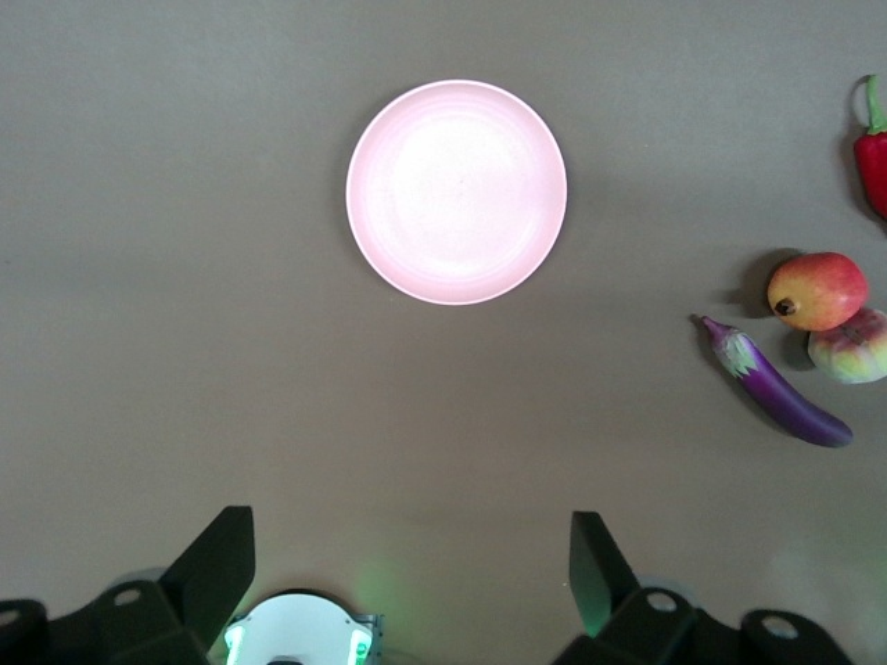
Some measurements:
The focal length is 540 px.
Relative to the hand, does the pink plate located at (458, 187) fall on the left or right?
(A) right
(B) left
A
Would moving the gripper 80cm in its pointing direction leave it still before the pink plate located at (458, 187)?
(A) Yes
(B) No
B
